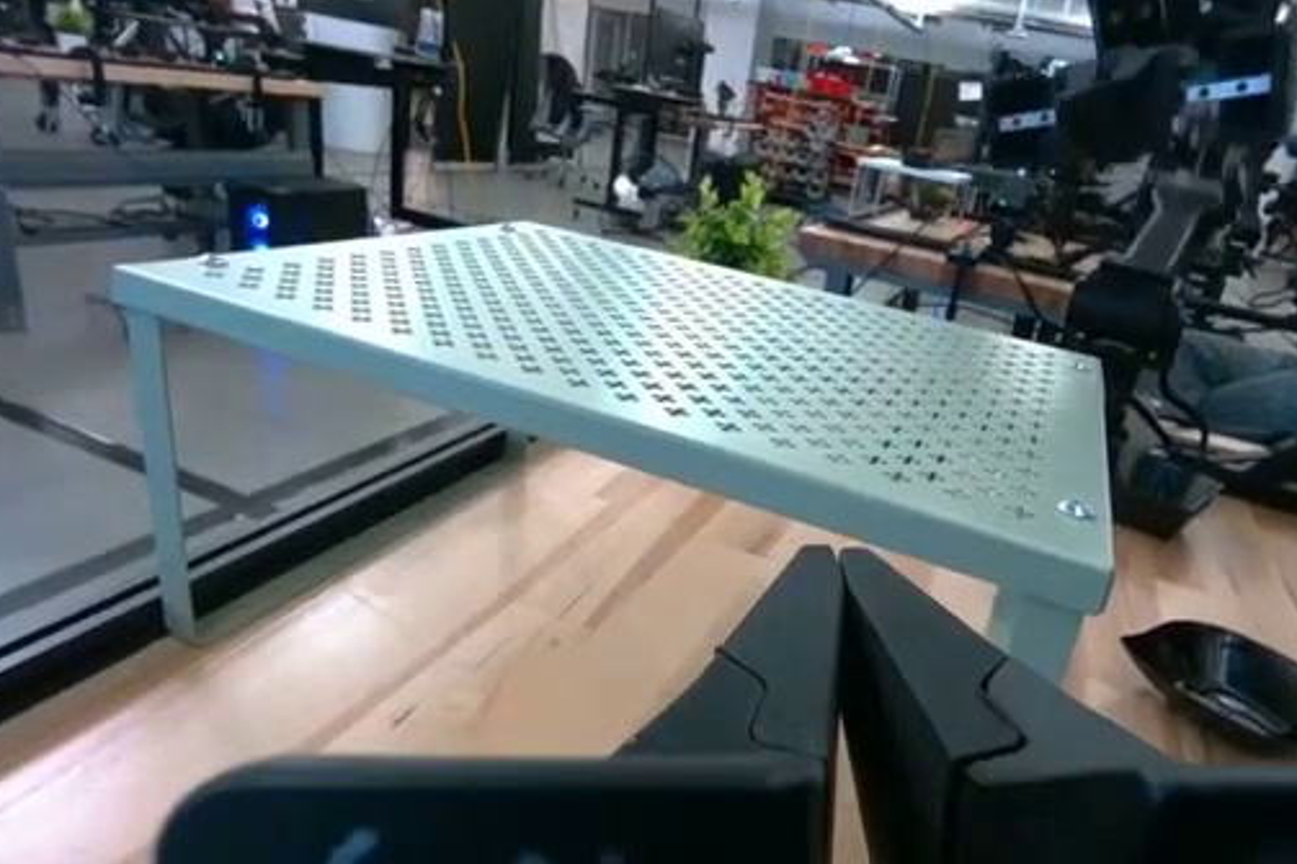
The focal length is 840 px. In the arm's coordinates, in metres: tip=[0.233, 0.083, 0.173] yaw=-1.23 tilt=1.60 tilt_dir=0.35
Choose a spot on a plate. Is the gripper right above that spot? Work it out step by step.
Plate: pixel (1241, 684)
Spot straight below the gripper: below the image
Offset right in the image ≈ 0.247 m
Offset up in the image ≈ 0.254 m
Image right, in the arm's axes = (cos(yaw), sin(yaw)) = (cos(-1.23), sin(-1.23)) = (0.334, -0.942)
Image up, in the arm's axes = (-sin(yaw), cos(yaw)) = (0.942, 0.334)
Move = offset right × image right + offset up × image up = 0.247 × (0.334, -0.942) + 0.254 × (0.942, 0.334) = (0.322, -0.148) m
New position = tip + move = (0.233, 0.083) + (0.322, -0.148) = (0.555, -0.065) m
Length of the move = √(0.322² + (-0.148)²) = 0.354 m
Lined up (within 0.02 m)? 0.354 ≥ 0.02, so no
